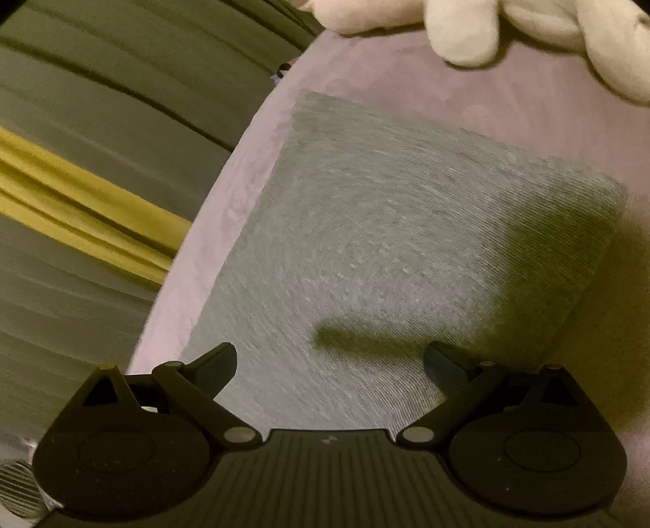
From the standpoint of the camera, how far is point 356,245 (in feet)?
0.593

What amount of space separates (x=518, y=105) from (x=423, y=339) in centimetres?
15.3

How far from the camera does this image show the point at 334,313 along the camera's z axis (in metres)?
0.176

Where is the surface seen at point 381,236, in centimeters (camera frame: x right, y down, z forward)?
(2.8, -2.5, 17.1)

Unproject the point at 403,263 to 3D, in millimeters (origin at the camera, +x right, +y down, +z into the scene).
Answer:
(37, -9, 157)

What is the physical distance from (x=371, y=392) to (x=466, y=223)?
0.098 m

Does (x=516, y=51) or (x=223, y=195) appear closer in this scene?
(x=516, y=51)

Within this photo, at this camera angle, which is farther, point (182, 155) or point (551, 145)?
point (182, 155)

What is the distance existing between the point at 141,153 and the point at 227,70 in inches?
17.11

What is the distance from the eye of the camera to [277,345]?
200 millimetres

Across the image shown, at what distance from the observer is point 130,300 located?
44.64 inches

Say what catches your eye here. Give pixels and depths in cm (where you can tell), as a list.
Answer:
- pants [386, 227]: 17.1 cm
- pink cover [528, 101]: 13.3 cm
- white plush toy [466, 29]

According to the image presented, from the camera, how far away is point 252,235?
10.22 inches

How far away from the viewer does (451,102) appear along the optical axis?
0.562 ft

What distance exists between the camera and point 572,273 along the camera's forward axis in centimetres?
10.0

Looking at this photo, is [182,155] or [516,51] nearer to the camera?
[516,51]

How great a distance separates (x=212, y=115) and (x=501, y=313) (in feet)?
3.802

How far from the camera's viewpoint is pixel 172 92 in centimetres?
80.7
